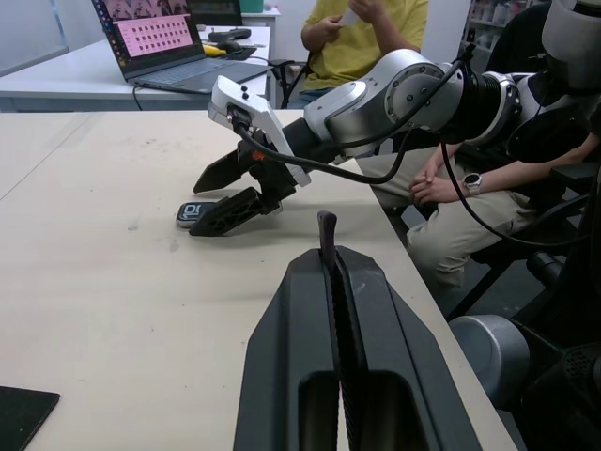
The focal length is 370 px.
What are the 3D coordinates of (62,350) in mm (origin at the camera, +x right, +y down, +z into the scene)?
(-152, 80, 232)

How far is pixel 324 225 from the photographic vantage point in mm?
94

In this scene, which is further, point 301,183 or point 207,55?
point 207,55

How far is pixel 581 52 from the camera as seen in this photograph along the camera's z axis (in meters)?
0.273

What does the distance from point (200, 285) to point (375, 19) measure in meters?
1.165

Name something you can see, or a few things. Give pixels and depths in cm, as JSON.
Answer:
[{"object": "strap", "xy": [327, 236], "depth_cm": 9.1}]

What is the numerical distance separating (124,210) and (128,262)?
87 millimetres

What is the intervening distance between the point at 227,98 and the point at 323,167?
0.094 m

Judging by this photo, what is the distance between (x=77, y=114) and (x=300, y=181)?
1.605ft

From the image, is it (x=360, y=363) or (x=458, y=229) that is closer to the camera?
(x=360, y=363)

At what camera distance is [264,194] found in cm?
33.6

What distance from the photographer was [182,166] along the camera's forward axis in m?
0.456

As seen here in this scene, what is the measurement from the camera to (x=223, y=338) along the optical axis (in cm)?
24.3

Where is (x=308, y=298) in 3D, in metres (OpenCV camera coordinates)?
(0.001, 0.014, 0.073)

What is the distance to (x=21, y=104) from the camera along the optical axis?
2.871 feet

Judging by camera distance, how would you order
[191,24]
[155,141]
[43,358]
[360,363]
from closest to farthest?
1. [360,363]
2. [43,358]
3. [155,141]
4. [191,24]

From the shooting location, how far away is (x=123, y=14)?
899 mm

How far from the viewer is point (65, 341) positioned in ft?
0.781
